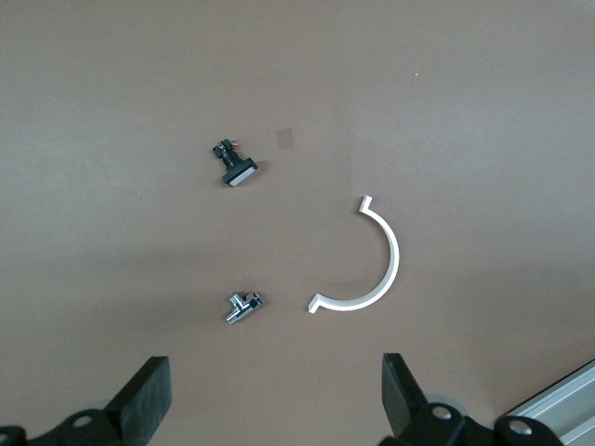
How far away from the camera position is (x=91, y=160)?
1.753 ft

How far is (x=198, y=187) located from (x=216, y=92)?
142 mm

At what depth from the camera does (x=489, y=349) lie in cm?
57.2

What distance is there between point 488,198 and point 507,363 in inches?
10.60

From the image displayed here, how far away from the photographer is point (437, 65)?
1.730 ft

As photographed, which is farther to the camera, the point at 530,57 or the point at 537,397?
the point at 537,397

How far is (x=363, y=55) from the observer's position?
0.53 m

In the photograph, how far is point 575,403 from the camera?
0.55 m

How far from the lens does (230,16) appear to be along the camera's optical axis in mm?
516

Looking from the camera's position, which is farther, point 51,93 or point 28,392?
point 28,392

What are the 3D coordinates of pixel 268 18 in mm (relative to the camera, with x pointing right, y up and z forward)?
(-47, 302, 517)

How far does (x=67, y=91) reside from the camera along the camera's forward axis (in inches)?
20.63

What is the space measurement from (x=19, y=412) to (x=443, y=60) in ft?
2.80

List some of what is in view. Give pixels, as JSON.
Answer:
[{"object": "white half ring", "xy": [394, 258]}]

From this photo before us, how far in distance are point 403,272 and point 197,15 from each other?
48.8 centimetres

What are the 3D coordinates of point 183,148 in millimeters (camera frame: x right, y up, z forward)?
(-174, 117, 534)

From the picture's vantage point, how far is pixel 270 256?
1.811 feet
